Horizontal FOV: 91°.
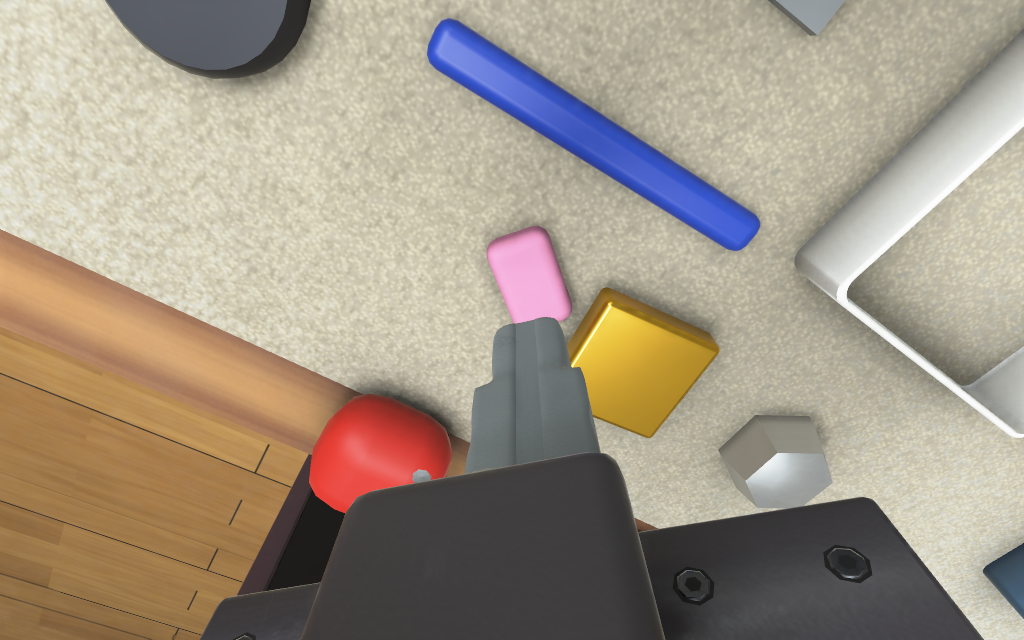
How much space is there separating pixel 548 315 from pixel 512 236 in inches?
1.51

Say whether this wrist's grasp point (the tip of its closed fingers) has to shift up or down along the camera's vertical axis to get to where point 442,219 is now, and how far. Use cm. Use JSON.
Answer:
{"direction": "up", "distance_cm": 5.4}

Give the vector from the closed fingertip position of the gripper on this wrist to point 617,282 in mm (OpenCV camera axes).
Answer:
(40, -29, 67)

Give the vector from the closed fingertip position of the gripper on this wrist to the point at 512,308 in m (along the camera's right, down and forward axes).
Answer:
(-0.007, -0.017, 0.064)

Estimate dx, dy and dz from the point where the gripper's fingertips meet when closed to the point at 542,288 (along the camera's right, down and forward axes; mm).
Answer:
(6, -25, 58)

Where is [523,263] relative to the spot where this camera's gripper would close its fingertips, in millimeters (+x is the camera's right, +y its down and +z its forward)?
(-2, -36, 52)

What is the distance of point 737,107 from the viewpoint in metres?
0.190

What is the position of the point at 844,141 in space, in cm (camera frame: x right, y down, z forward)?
(12.9, -6.9, 19.5)

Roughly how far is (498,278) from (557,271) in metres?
0.025

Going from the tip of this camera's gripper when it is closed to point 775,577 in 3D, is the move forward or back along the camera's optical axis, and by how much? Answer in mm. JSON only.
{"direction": "back", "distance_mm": 98}

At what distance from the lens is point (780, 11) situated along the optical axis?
17.5 centimetres

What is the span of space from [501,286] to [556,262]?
0.026m

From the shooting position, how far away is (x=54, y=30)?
0.589ft

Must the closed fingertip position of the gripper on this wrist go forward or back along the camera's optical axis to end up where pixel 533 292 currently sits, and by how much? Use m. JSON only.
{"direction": "forward", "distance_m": 0.059}

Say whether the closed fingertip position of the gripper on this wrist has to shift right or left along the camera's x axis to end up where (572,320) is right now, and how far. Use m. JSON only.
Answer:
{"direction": "right", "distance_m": 0.021}

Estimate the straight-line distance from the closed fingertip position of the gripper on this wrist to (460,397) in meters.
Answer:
0.108

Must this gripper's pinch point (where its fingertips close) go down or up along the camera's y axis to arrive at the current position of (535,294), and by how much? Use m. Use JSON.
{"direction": "up", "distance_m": 0.023}

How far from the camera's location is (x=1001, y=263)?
0.219m

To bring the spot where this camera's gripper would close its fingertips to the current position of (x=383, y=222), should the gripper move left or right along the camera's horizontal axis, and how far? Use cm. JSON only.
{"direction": "left", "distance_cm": 6.2}

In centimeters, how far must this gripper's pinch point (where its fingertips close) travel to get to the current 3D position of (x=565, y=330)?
8.2
